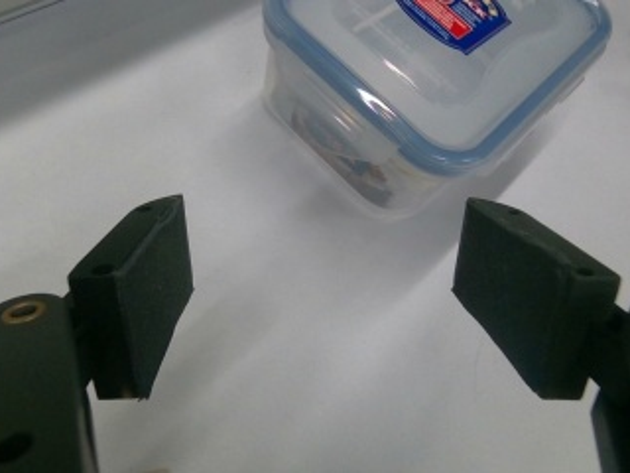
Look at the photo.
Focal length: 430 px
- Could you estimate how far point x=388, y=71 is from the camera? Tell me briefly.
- 0.129 m.
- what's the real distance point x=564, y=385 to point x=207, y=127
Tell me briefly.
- ~0.142 m
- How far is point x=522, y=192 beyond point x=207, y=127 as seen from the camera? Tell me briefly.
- by 0.025 m
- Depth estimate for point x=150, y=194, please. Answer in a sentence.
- The depth is 0.149 m.
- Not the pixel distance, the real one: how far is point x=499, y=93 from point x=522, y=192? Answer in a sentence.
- That's roughly 0.068 m.
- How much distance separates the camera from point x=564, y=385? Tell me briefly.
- Maybe 0.083 m.
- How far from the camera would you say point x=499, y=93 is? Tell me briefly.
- About 0.138 m from the camera.
